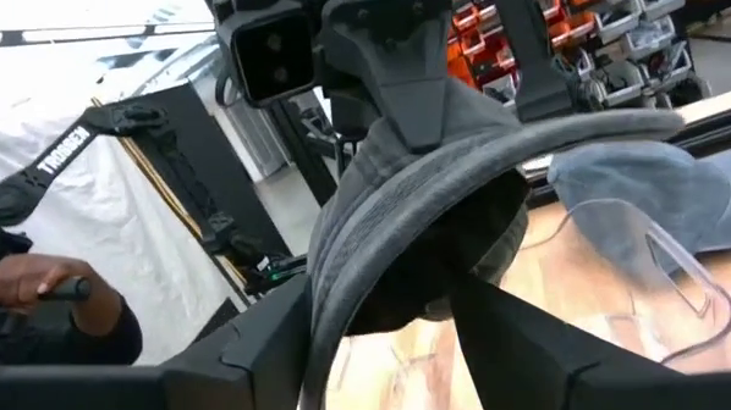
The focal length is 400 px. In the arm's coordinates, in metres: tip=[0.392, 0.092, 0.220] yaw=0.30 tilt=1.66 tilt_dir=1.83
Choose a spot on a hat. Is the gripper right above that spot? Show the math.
Hat: at (401, 188)
Going straight down, the gripper lands at: (379, 289)
Offset right in the image ≈ 0.017 m
Offset up in the image ≈ -0.013 m (as if seen from straight overhead; perspective puts the point's pixel above the landing spot)
Image right, in the arm's axes = (cos(yaw), sin(yaw)) = (cos(0.30), sin(0.30)) = (0.955, 0.296)
Image up, in the arm's axes = (-sin(yaw), cos(yaw)) = (-0.296, 0.955)
Move = offset right · image right + offset up · image up = 0.017 · (0.955, 0.296) + (-0.013) · (-0.296, 0.955) = (0.020, -0.007) m
Goal = tip + move = (0.392, 0.092) + (0.020, -0.007) = (0.412, 0.085) m
Length of the move = √(0.020² + (-0.007)²) = 0.021 m
Lined up (within 0.02 m)? 0.021 ≥ 0.02, so no
